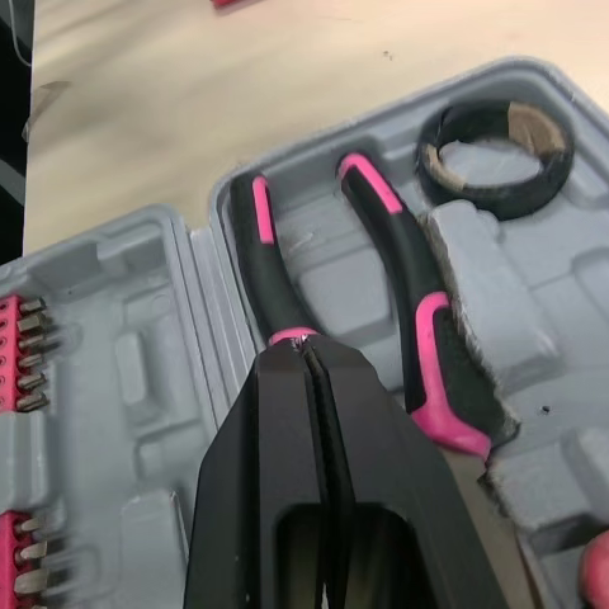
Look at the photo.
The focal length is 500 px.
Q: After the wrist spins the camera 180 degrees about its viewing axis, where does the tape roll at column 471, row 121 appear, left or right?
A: Left
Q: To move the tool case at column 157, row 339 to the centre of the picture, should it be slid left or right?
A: Right
